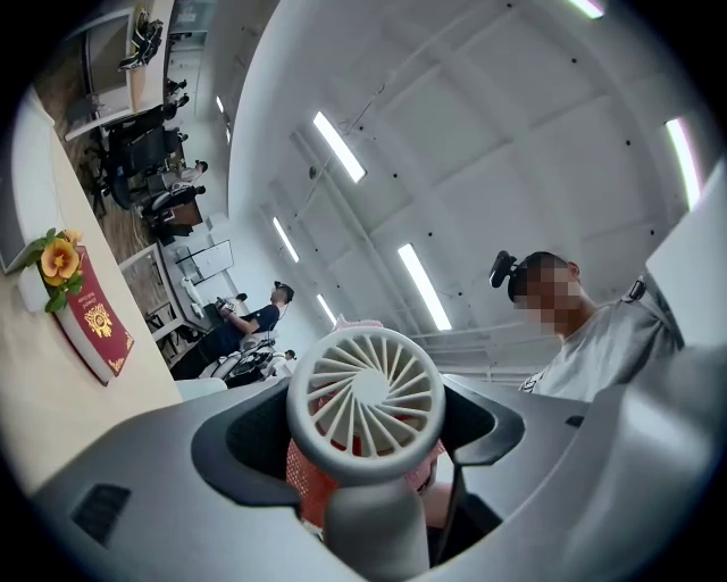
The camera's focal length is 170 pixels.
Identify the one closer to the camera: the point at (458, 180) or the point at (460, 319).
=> The point at (458, 180)
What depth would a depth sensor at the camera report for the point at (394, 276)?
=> 3.4 metres
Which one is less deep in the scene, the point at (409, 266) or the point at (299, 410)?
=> The point at (299, 410)
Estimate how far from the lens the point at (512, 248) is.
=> 1.9 metres
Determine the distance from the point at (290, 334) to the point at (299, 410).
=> 5.1 metres
